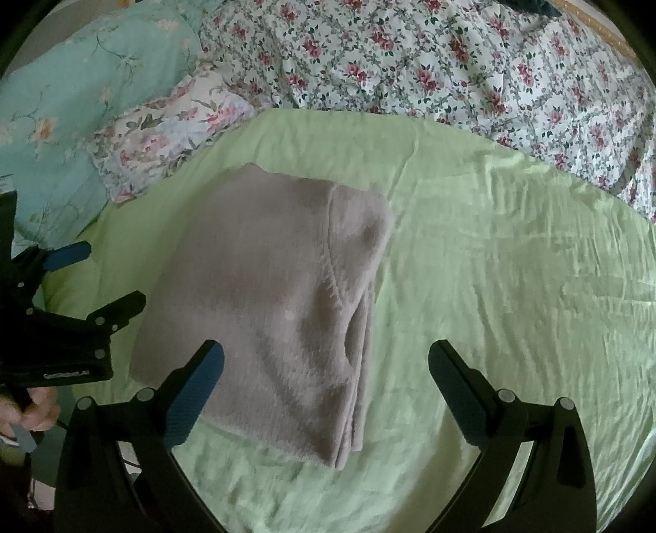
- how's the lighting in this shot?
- it's soft and fairly even, with the bed clearly visible.
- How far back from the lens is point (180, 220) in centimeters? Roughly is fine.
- 37 centimetres
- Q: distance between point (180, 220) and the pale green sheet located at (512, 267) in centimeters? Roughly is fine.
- 50 centimetres
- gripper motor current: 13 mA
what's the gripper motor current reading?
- it's reading 13 mA.
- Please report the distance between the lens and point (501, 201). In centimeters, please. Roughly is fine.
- 31 centimetres
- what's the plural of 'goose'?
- geese
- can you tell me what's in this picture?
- a folded greyish-brown cloth lies on a bed with a light green sheet, with floral bedding behind it and black gripper jaws in the foreground.
